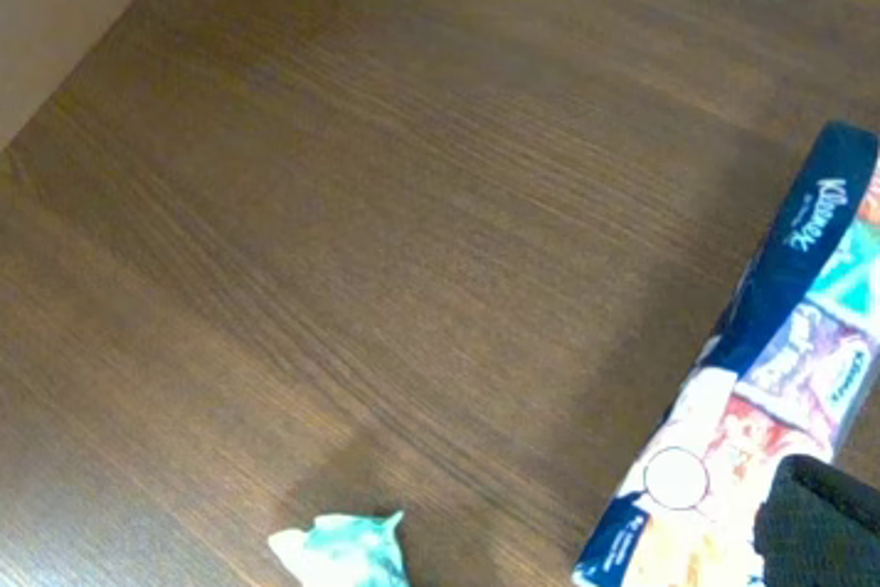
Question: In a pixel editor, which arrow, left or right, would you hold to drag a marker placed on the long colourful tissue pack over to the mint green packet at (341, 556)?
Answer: left

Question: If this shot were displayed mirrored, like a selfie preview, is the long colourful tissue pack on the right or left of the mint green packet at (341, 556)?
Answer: left

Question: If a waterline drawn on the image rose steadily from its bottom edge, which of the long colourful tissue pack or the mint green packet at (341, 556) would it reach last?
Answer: the long colourful tissue pack

